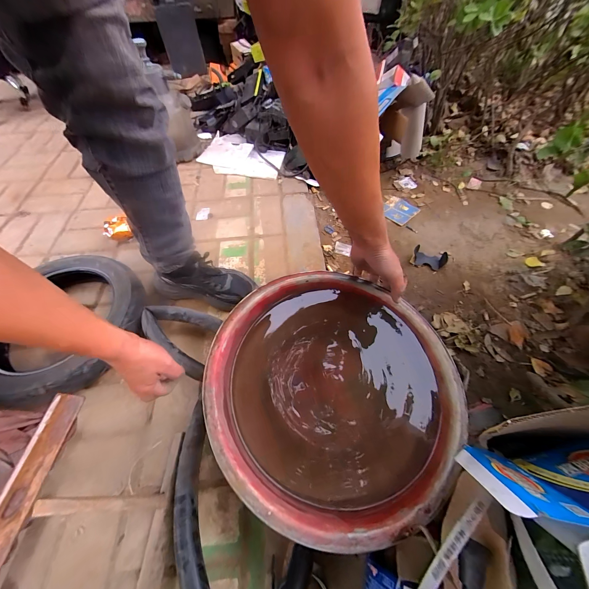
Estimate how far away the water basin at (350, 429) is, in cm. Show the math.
Edges: (334, 272), (334, 554)
Physical size ~ 50.4 cm
Size in pixels = 554 - 272 = 282 px
Focal length ~ 250 px
Depth = focal length * physical size / size in pixels = 250 * 50.4 / 282 = 44.7 cm
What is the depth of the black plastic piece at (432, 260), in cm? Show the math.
Edges: (413, 254), (447, 263)
Physical size ~ 10.4 cm
Size in pixels = sqrt((447 - 413)**2 + (263 - 254)**2) = 35 px
Depth = focal length * physical size / size in pixels = 250 * 10.4 / 35 = 74.3 cm
